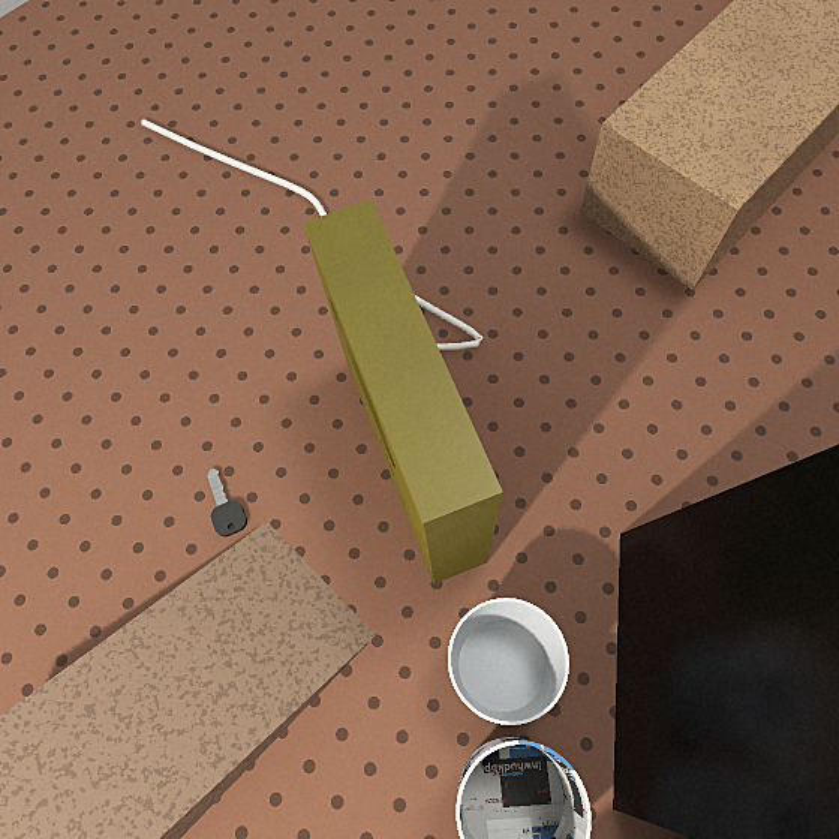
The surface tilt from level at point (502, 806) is 0 degrees.
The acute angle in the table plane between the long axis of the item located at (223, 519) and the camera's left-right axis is 66 degrees.
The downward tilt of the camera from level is 68 degrees.
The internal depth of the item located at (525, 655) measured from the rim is 1.9 in.
